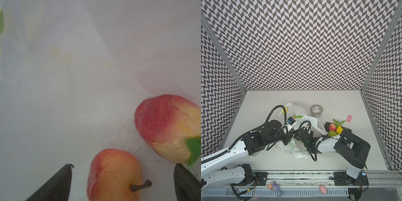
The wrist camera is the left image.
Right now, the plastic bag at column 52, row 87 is 22.2cm from the gripper tips.
